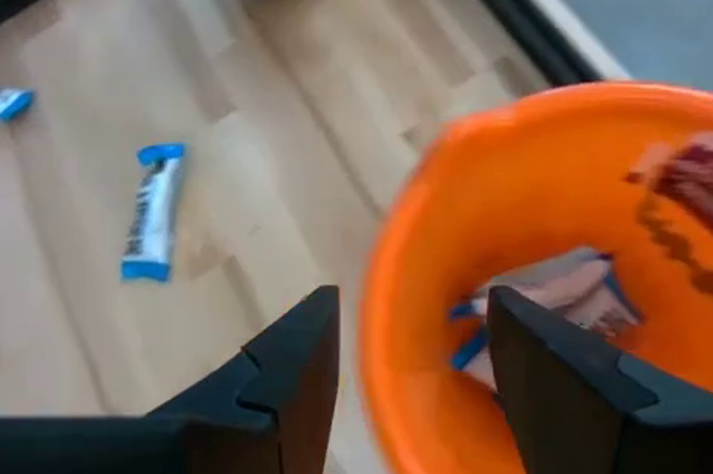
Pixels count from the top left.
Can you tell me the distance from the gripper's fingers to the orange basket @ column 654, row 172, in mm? About 146 mm.
